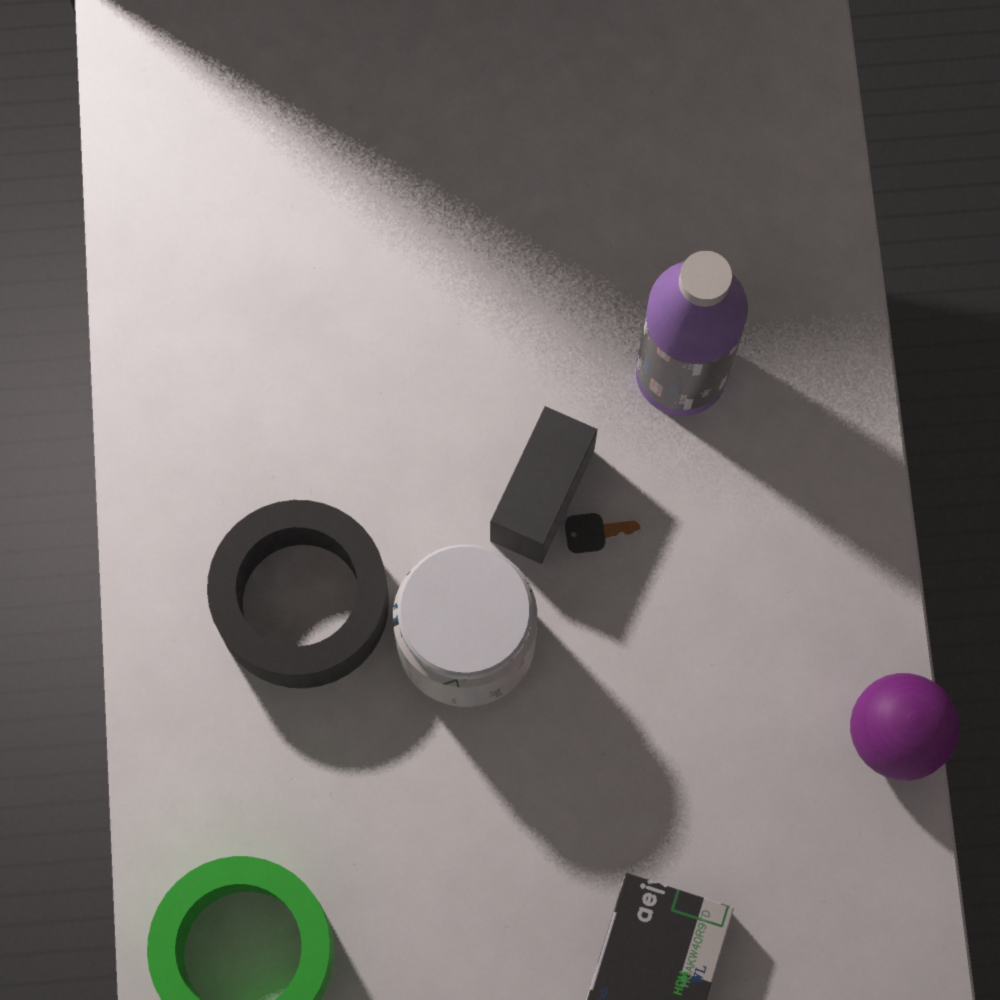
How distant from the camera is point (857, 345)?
1.65 meters

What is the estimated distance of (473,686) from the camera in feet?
4.96

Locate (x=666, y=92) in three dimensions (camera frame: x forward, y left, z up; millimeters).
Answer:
(1692, -113, 276)

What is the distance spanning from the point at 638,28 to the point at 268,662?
51.0 cm

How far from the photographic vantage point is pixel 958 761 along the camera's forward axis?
7.746ft

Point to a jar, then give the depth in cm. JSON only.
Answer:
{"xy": [465, 625], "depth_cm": 150.2}

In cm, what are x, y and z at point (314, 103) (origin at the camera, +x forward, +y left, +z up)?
(168.8, 12.5, 26.8)

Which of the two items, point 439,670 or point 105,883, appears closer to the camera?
point 439,670

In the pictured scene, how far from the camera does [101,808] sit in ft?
7.70

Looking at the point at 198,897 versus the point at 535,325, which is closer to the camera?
the point at 198,897

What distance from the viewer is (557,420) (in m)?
1.58

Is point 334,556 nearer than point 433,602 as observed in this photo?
No

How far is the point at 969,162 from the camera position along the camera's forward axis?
8.245ft

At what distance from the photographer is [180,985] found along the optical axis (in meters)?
1.49

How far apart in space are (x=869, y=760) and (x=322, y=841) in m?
0.34

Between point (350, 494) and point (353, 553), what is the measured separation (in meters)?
0.07

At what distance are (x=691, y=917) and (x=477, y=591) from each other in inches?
9.44

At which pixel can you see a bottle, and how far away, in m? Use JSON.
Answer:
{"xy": [691, 334], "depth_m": 1.495}

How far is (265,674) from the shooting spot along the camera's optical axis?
5.123 ft
